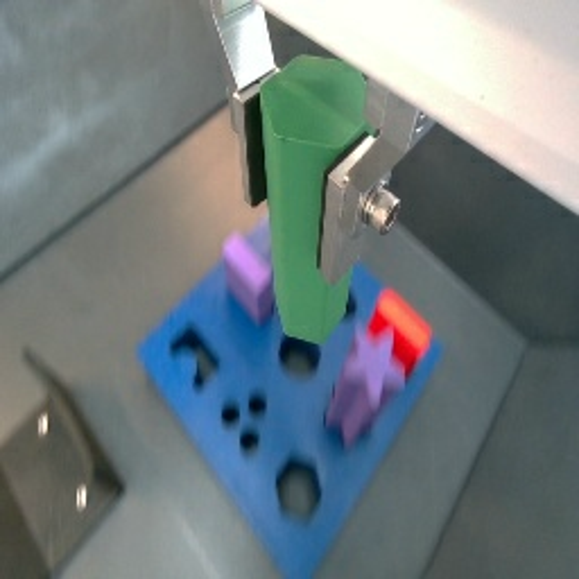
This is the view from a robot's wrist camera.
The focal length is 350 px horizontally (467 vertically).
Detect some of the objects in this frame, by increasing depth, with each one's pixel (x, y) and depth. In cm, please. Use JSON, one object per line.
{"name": "metal bracket", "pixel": [358, 195], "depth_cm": 10.7}
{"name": "metal bracket", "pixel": [238, 28], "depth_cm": 12.2}
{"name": "purple star block", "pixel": [372, 374], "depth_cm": 25.1}
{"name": "red block", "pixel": [412, 335], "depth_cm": 32.0}
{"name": "purple star block", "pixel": [247, 272], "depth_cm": 33.9}
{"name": "metal bracket", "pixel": [57, 482], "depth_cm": 34.9}
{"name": "blue shape sorting board", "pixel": [222, 376], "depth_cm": 35.2}

